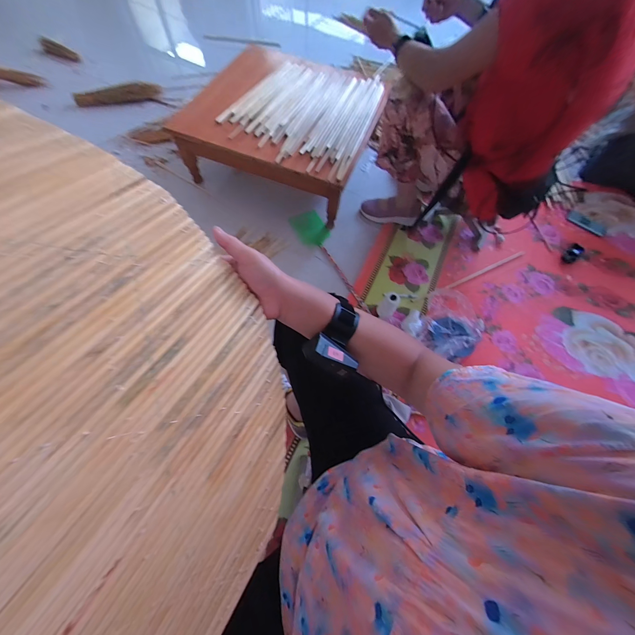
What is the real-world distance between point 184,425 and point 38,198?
0.23m

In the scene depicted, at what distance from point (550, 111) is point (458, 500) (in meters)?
0.84

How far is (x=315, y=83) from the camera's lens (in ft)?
3.51

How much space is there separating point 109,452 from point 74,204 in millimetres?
214

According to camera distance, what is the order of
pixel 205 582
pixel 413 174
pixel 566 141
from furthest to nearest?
pixel 413 174 > pixel 566 141 > pixel 205 582

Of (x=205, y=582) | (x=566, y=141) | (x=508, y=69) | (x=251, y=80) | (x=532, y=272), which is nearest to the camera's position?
(x=205, y=582)

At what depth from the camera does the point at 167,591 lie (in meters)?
0.23

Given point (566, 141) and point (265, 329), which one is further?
point (566, 141)

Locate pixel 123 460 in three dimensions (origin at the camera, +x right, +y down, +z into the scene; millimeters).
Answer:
(-162, 119, 222)

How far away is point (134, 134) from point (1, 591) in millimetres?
1588

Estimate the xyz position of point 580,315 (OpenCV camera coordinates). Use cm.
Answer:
(88.5, -0.7, 89.6)

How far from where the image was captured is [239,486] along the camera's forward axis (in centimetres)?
27.7

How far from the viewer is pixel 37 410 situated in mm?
197

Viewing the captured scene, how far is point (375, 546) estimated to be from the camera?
24.2 centimetres

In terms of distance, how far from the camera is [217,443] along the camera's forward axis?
10.62 inches

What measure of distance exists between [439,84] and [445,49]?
0.07 meters

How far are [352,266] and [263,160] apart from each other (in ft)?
1.68

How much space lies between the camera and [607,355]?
86.9 centimetres

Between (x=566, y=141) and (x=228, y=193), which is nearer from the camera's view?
(x=566, y=141)

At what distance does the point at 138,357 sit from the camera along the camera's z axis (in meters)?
0.24

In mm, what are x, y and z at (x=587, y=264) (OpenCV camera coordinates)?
(962, -189, 951)

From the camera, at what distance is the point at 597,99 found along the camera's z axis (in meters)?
0.61

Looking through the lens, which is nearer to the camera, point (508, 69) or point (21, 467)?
point (21, 467)
